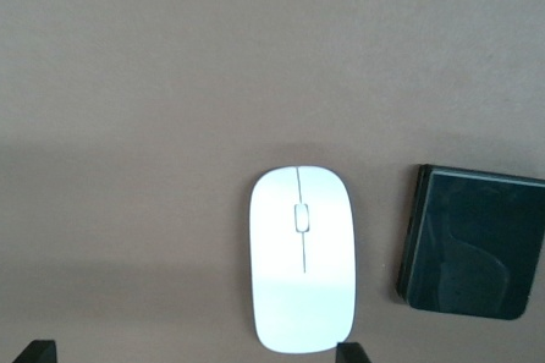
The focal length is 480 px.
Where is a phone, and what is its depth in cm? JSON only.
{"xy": [477, 243], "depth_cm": 27.1}
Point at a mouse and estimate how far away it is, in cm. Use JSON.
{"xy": [302, 259], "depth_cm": 25.9}
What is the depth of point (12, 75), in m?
0.27
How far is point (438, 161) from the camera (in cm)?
27.2
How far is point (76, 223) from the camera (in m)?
0.28
